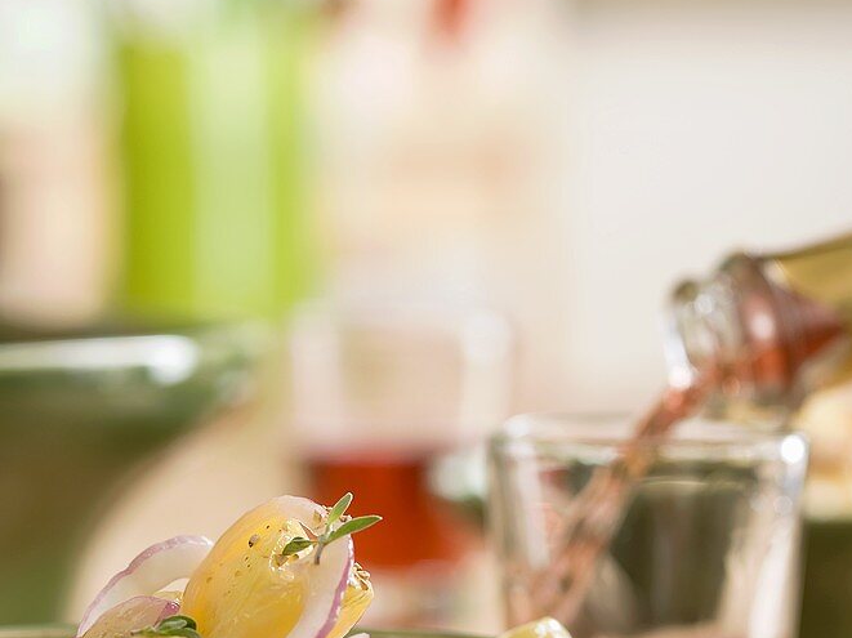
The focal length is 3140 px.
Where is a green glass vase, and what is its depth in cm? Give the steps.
Position in the image: (212, 169)
Endpoints: (203, 320), (221, 19)
Apparent span = sqrt((221 - 203)**2 + (320 - 19)**2) = 302 px
Physical span ~ 14.2 cm
Distance = focal length * physical span / apparent span = 3140 * 14.2 / 302 = 147.6 cm
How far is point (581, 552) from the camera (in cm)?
70.4
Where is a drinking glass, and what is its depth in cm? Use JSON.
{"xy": [673, 616], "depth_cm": 69.8}
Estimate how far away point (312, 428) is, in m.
1.108
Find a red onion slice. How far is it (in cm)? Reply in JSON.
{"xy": [306, 624], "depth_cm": 54.6}
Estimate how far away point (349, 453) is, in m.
1.085
